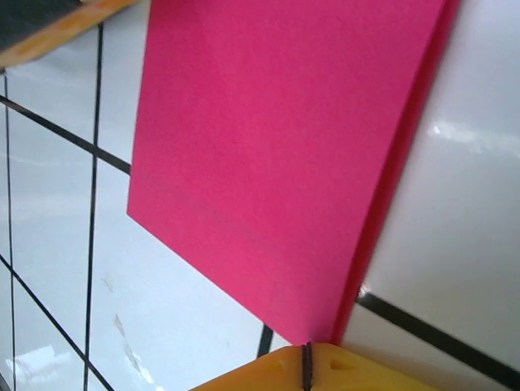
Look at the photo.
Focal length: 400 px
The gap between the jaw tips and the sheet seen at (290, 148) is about 5cm.
